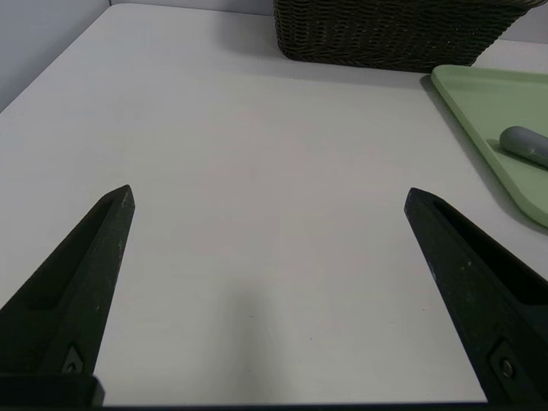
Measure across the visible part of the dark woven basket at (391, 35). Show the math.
Physical size ≈ 24.2 cm
Edge pixels: (277, 36), (499, 36)
Size in pixels = 499 - 277 = 222 px
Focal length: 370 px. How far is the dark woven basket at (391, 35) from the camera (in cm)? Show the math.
Distance from the camera = focal length * physical size / size in pixels = 370 * 24.2 / 222 = 40.3 cm
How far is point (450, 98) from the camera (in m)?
0.38
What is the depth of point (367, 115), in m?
0.36
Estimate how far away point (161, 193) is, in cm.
25.8
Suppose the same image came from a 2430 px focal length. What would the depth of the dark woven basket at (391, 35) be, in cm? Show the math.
Distance from the camera = focal length * physical size / size in pixels = 2430 * 24.2 / 222 = 264.9 cm
